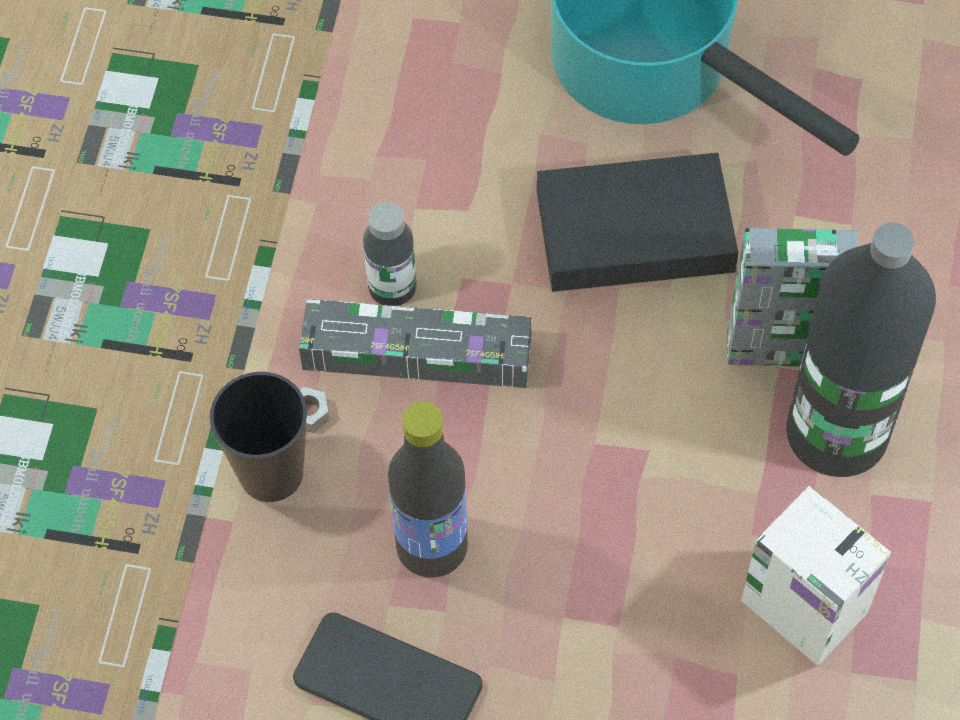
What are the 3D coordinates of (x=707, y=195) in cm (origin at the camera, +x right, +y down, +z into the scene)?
(20.2, -14.6, 194.5)

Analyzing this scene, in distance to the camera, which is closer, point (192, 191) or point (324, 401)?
point (324, 401)

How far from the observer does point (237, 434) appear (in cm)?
182.8

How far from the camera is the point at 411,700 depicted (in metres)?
1.752

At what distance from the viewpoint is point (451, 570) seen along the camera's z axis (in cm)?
181.0

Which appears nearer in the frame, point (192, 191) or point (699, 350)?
point (699, 350)

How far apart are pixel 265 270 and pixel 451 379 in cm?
92.6

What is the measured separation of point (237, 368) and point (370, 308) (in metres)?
0.847

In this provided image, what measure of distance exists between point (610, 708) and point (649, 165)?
50.1 cm

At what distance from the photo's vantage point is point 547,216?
193.6 centimetres

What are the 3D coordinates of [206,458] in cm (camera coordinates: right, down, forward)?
(-33.1, 11.9, 265.0)

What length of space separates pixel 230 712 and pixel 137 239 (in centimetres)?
115.6

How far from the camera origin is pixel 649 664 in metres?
1.772

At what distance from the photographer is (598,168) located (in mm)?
1960

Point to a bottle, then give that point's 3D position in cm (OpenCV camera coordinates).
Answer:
(389,256), at (-7.7, -8.8, 186.2)

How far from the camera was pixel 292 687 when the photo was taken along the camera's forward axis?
176.7 cm

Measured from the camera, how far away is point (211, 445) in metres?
2.659

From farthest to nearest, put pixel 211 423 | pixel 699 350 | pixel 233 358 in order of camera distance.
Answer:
pixel 233 358, pixel 699 350, pixel 211 423
